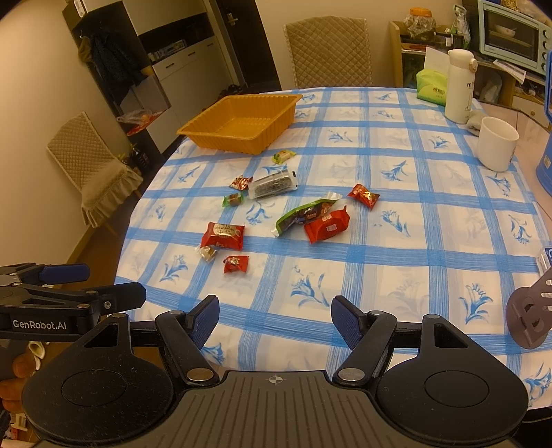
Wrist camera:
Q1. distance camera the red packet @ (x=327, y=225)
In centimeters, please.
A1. Roughly 34.4 cm

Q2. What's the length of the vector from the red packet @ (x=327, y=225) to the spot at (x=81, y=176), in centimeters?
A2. Roughly 214.8 cm

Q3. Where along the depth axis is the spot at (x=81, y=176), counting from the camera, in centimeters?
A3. Roughly 162.0 cm

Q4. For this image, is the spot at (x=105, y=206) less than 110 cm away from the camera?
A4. No

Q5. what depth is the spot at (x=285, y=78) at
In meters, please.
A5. Roughly 1.445 m

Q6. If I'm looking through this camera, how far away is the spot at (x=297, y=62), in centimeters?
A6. Roughly 113.5 cm

